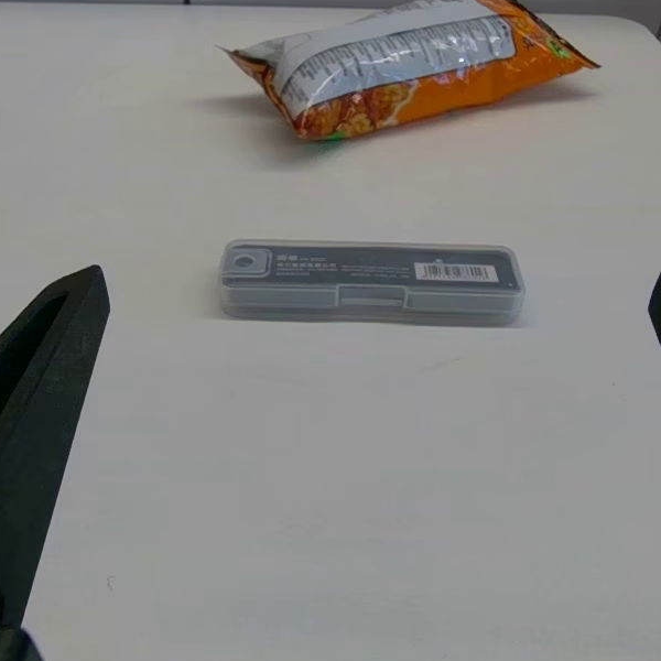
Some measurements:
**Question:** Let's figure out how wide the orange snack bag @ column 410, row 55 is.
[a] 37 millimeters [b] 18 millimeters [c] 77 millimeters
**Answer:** c

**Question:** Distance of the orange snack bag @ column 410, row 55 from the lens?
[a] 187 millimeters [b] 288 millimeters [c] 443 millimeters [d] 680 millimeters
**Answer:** c

